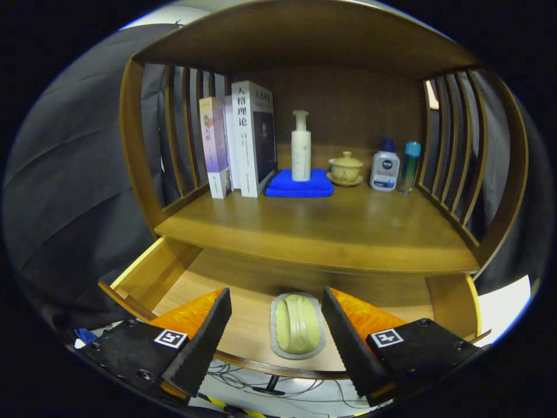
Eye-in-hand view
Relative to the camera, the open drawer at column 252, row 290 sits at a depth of 29 cm.
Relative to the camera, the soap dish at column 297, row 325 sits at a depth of 19 cm.
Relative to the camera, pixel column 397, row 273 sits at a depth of 18 cm.
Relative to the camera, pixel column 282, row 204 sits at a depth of 34 cm.
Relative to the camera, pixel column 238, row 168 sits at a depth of 36 cm.
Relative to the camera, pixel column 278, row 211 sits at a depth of 32 cm.
